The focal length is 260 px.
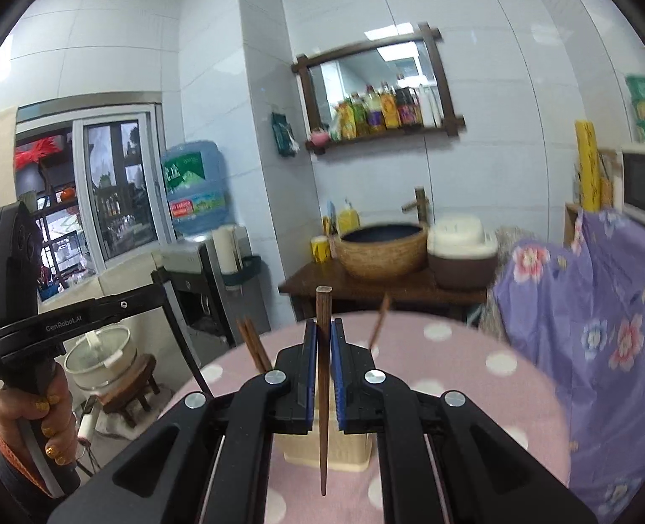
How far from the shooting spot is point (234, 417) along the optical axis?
0.061 meters

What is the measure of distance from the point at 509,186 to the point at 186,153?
1.370 metres

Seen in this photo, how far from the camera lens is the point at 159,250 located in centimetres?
102.9

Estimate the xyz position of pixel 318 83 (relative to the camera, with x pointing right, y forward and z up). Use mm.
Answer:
(-20, 1117, 930)

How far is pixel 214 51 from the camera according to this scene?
2.784 ft

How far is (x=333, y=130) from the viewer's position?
1.095 m

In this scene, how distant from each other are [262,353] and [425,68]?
1273mm

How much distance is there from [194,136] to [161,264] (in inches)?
25.58

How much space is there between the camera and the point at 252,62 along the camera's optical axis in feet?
2.809

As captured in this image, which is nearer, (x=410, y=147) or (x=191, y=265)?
(x=191, y=265)

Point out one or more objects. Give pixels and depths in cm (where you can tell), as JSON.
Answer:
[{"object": "holder", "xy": [349, 450], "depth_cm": 26.9}, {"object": "brown chopstick", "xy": [322, 388]}]

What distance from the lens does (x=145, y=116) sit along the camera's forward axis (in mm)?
902

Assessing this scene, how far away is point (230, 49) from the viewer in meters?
0.816

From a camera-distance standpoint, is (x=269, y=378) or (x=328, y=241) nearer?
(x=269, y=378)

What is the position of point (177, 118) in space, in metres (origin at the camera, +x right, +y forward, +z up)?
(-0.766, 1.058, 0.757)

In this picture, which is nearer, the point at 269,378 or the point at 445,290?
the point at 269,378

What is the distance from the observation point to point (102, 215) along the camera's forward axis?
838 millimetres

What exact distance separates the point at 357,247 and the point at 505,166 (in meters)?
0.785
